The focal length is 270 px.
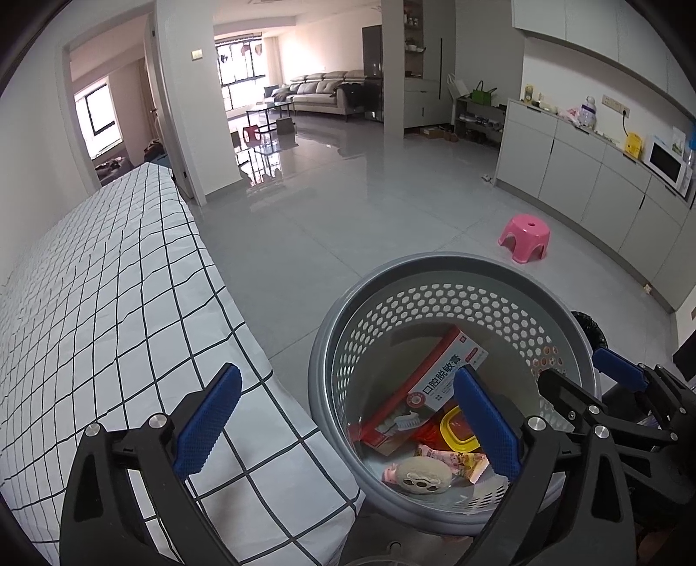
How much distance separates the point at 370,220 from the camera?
163.8 centimetres

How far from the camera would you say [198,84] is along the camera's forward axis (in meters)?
1.33

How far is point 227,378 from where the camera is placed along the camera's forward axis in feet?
0.30

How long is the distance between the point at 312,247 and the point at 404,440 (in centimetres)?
125.6

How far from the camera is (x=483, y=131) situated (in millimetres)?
2926

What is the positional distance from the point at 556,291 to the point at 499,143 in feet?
9.12

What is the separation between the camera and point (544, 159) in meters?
1.48

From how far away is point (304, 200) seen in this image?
185.9 centimetres

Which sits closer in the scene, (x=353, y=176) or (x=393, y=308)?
(x=393, y=308)

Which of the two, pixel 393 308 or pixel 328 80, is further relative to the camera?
pixel 328 80

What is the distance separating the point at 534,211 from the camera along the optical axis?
1739mm

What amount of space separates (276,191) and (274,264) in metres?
0.93

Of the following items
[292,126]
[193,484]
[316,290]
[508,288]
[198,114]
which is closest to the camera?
[193,484]

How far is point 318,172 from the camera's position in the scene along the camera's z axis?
2.23 m

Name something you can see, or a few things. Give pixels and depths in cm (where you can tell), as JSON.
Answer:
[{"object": "black-and-white checked cloth", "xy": [108, 305]}, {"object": "pink stool", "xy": [524, 237], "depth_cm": 125.4}]

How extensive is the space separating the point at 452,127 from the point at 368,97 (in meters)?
1.47

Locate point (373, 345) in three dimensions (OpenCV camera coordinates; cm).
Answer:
(3.0, 6.3, 30.9)

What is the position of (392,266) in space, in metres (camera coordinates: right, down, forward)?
(0.044, -0.025, 0.263)
